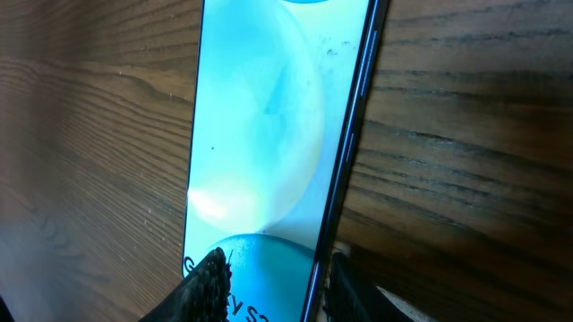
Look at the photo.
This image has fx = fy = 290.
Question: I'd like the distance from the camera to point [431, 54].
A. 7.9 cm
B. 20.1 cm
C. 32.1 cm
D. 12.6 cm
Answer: A

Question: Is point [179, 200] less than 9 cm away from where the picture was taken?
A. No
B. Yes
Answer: A

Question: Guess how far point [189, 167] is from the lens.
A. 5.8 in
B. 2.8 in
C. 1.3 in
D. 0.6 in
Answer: A

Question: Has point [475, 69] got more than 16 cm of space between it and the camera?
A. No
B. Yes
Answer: A

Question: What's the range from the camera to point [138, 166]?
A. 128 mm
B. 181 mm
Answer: B

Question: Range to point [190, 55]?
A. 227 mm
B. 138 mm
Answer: B

